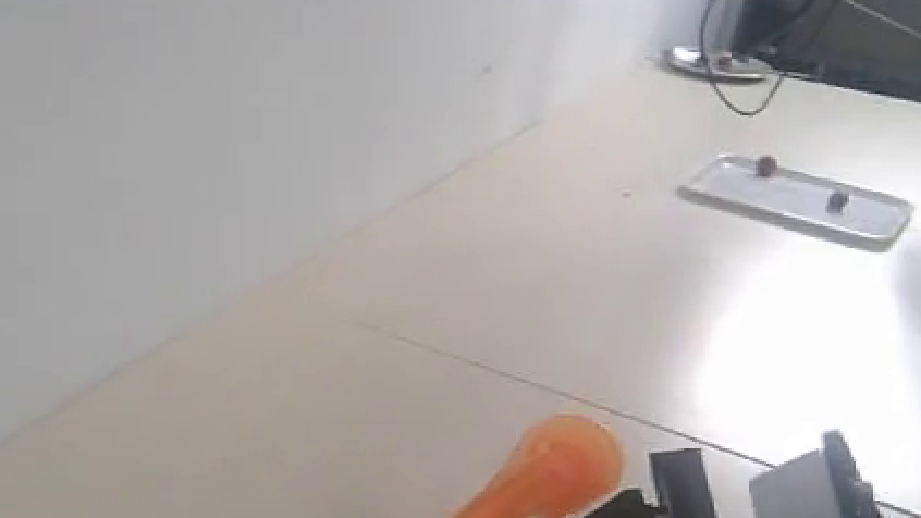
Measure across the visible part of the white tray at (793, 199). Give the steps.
Real size ~ 23.4 cm
Edges: (697, 174), (901, 228)
Size in pixels = sqrt((901 - 697)**2 + (228 - 174)**2) = 211 px
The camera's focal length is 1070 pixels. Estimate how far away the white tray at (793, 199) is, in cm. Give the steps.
Distance = focal length * real size / size in pixels = 1070 * 23.4 / 211 = 118.7 cm
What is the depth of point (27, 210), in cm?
67.6
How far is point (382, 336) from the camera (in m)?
0.951
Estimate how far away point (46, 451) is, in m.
0.782
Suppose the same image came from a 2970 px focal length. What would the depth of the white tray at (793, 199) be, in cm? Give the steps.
Distance = focal length * real size / size in pixels = 2970 * 23.4 / 211 = 329.4 cm
